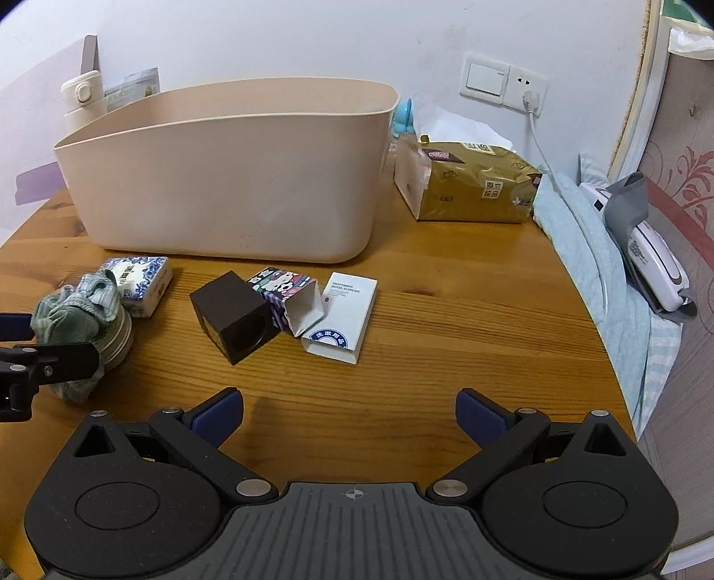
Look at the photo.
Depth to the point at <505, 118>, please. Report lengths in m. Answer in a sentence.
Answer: The camera is separated from the point at <505, 118> by 0.52 metres.
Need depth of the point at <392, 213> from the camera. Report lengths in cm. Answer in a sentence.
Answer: In camera coordinates, the point at <392, 213> has a depth of 32 centimetres.
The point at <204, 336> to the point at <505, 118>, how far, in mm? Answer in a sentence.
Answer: The vector from the point at <204, 336> to the point at <505, 118> has a length of 645 millimetres.
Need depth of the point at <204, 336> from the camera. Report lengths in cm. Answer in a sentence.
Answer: The distance between the lens and the point at <204, 336> is 20 centimetres.
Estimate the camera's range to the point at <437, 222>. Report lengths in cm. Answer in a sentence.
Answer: The estimated depth of the point at <437, 222> from the camera is 31 centimetres.
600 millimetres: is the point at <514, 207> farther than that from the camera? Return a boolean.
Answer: False
